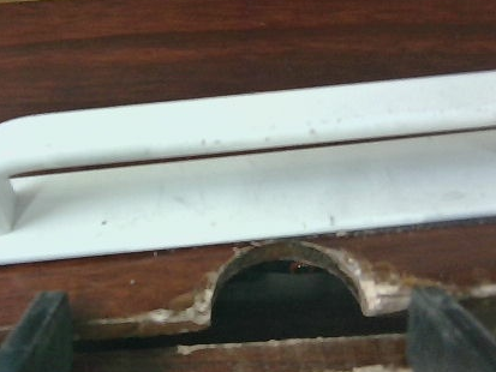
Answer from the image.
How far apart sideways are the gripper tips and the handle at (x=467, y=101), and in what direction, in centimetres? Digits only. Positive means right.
+5.8

